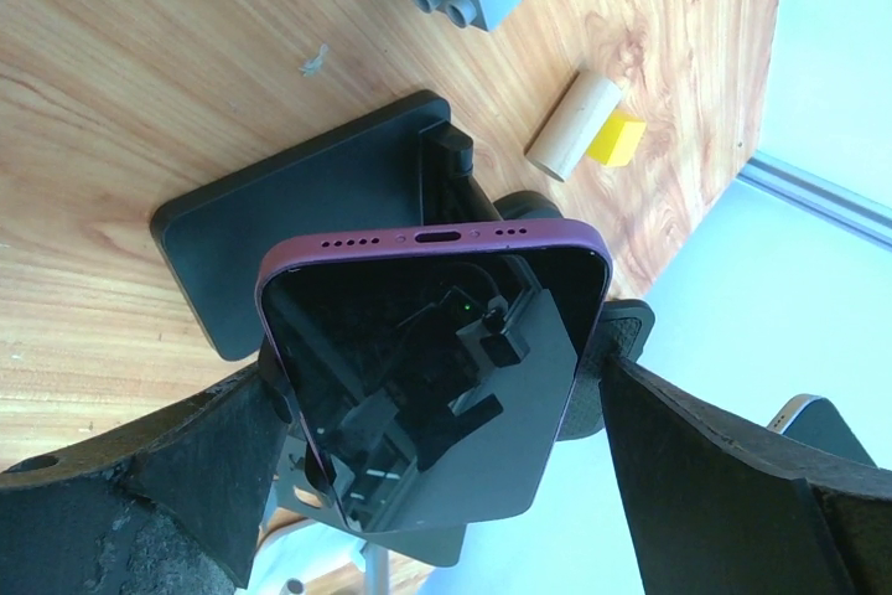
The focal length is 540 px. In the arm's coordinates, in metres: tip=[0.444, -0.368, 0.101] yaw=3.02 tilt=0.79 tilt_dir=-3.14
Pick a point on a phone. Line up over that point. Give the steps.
Phone: pixel (429, 321)
Going straight down, the gripper lands at: (447, 365)
Offset right in the image ~ -0.012 m
Offset up in the image ~ 0.033 m
Image right, in the arm's axes = (cos(yaw), sin(yaw)) = (cos(3.02), sin(3.02)) = (-0.993, 0.121)
Image up, in the arm's axes = (-sin(yaw), cos(yaw)) = (-0.121, -0.993)
Move = offset right * image right + offset up * image up = -0.012 * (-0.993, 0.121) + 0.033 * (-0.121, -0.993) = (0.008, -0.034) m
Target = tip + move = (0.444, -0.368) + (0.008, -0.034) = (0.452, -0.402) m
Distance to move = sqrt(0.008**2 + (-0.034)**2) = 0.035 m
Lined up before moving (within 0.02 m)? 0.035 >= 0.02, so no
